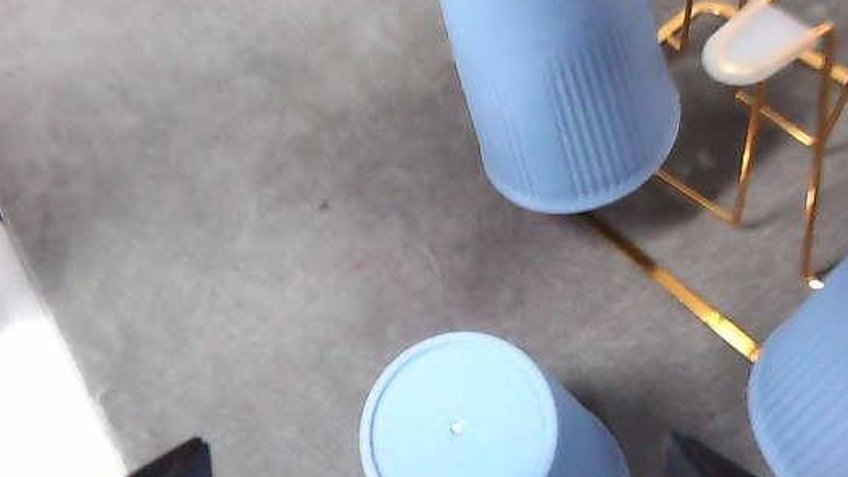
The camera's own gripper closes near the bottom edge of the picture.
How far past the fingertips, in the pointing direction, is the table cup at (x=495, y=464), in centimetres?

5.6 centimetres.

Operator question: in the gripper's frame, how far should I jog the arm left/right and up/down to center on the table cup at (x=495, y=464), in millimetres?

15 millimetres right and 41 millimetres down.

